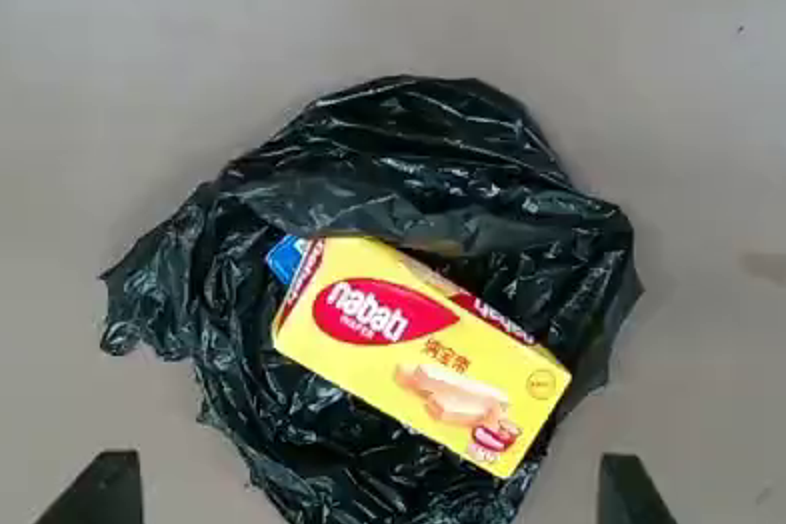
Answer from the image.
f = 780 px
[INFO] the black bag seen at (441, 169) from fingertips, gripper axes (m; count right and down and forward as positive): [+0.02, -0.03, +0.42]
